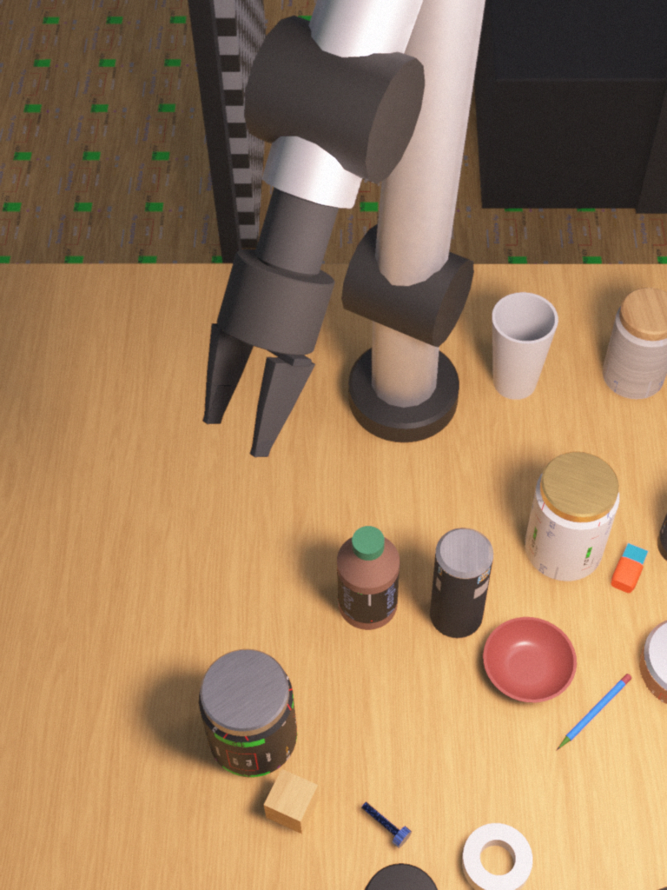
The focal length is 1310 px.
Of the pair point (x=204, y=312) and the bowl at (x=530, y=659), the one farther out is point (x=204, y=312).
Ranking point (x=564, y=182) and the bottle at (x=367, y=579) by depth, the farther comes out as point (x=564, y=182).
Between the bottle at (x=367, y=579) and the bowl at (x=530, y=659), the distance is 0.19 m.
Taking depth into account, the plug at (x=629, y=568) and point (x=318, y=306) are 0.51 m apart.
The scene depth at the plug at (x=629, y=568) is 1.32 m.
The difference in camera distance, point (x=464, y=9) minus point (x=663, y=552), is -0.31 m.
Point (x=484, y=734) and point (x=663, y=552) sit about 0.27 m from each other.
